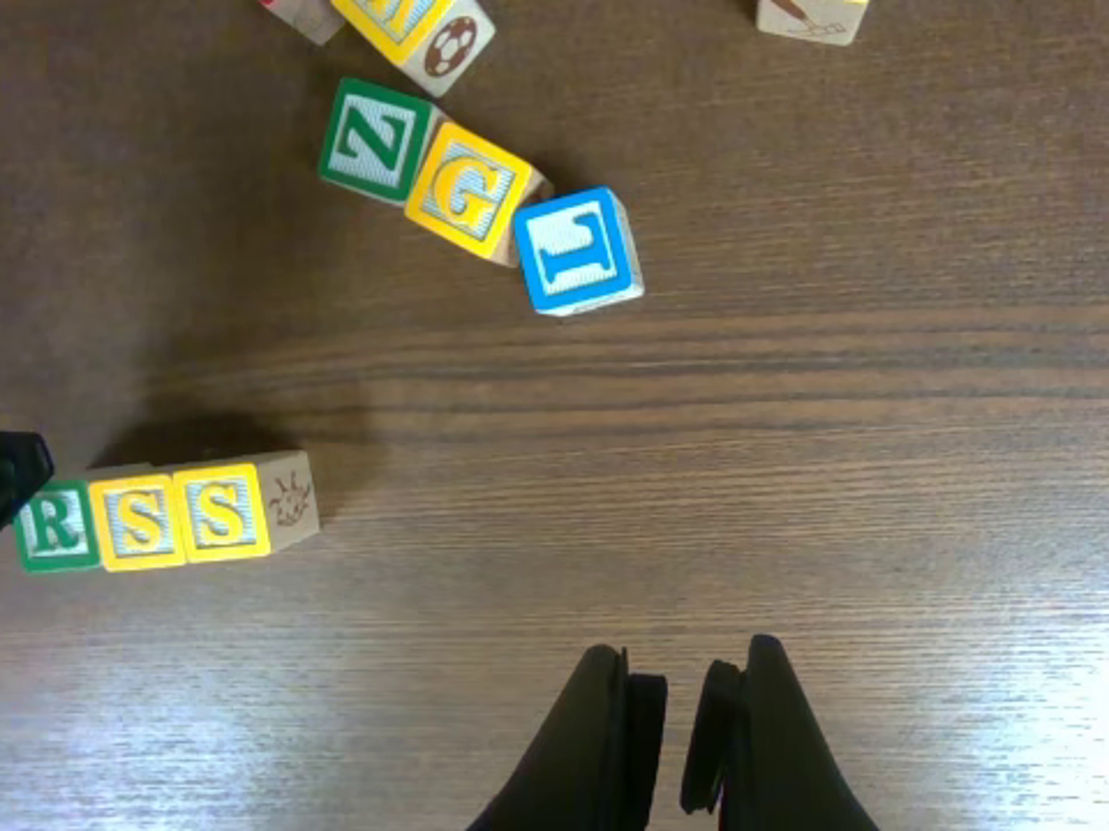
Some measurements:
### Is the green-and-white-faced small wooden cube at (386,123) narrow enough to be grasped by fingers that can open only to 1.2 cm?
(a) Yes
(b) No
(b)

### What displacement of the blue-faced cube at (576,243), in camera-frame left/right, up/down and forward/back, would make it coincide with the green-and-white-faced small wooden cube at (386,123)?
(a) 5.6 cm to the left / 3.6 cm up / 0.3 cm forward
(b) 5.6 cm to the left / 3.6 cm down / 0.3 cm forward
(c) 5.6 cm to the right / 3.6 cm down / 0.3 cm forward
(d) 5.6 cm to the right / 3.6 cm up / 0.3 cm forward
(a)

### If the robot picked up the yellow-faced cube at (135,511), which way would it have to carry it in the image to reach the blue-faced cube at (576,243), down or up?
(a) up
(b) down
(a)

